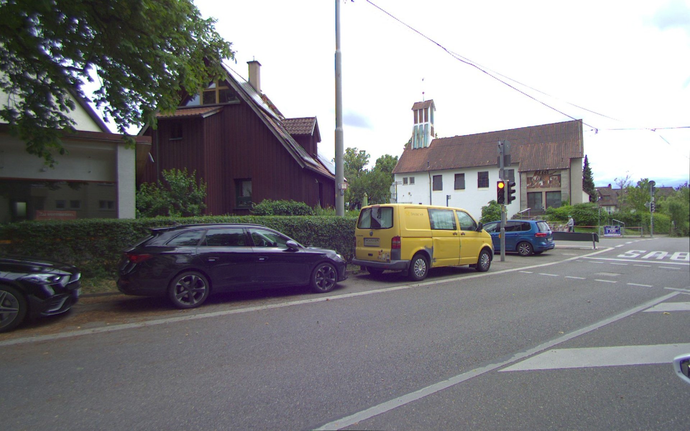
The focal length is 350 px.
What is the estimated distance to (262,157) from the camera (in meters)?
16.3

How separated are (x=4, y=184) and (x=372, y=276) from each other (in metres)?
15.7

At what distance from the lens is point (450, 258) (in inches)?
394

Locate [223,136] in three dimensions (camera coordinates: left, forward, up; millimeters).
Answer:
(5826, 16618, 3679)

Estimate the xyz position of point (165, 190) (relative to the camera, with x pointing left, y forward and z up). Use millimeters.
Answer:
(7435, 14426, 1083)

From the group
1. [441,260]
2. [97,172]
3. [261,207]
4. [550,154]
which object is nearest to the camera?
[441,260]

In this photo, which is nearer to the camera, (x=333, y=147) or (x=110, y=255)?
(x=110, y=255)

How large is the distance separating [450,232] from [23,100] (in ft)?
35.1

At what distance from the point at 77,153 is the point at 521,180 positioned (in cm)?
4535

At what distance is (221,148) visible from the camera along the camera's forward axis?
1664 centimetres

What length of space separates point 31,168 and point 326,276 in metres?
10.4

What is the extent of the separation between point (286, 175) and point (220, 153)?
3.41 meters

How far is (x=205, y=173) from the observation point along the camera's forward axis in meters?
15.5

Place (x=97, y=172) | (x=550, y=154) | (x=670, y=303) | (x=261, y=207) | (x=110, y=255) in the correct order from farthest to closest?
(x=550, y=154) > (x=261, y=207) > (x=97, y=172) > (x=110, y=255) > (x=670, y=303)

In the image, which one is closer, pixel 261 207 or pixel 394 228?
pixel 394 228

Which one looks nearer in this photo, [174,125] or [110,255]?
[110,255]

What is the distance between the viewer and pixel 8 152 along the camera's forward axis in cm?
1082

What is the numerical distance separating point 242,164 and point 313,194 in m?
3.72

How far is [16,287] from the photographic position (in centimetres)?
476

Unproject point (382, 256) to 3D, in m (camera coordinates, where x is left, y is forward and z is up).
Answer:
(-0.89, 8.96, -0.93)

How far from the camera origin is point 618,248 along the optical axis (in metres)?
16.8

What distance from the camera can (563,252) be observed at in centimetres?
1546

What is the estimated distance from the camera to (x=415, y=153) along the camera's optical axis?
57314 mm
